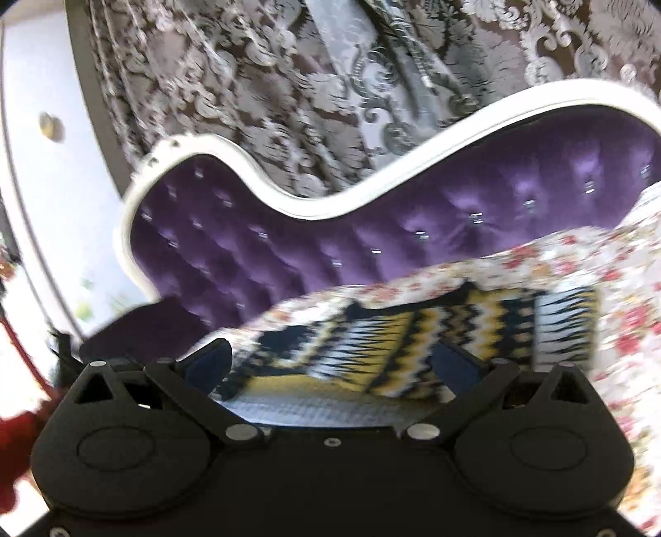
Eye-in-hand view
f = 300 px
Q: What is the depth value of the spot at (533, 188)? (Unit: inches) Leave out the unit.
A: 13.0
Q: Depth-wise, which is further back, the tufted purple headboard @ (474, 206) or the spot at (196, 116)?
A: spot at (196, 116)
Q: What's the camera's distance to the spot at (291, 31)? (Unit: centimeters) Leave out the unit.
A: 41.1
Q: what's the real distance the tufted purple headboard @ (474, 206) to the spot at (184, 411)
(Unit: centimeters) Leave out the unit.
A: 41.7
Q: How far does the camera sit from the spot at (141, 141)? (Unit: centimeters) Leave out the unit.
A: 73.1
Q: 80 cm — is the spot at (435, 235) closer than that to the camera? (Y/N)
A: Y
